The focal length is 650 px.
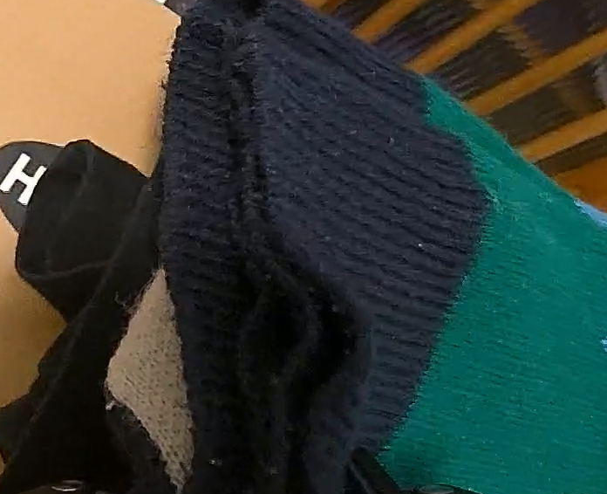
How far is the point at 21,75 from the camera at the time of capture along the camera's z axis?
0.170m

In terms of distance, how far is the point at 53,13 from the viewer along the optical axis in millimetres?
180

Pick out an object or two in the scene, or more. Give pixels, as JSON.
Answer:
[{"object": "knitted sweater", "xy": [315, 184]}, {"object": "black garment", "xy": [69, 229]}]

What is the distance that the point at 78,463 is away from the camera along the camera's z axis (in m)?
0.121

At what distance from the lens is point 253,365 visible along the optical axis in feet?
0.349

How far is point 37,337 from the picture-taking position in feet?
0.514
